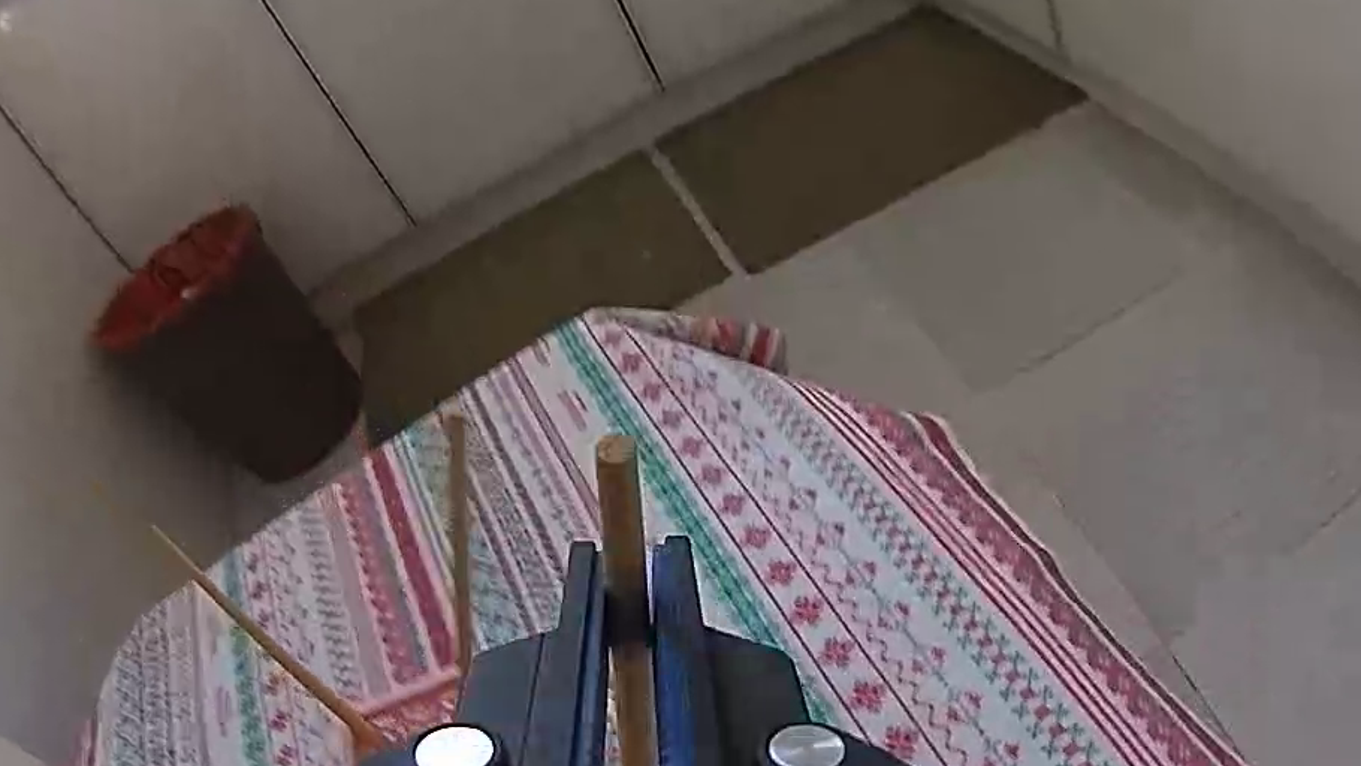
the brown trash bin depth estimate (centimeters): 100.1
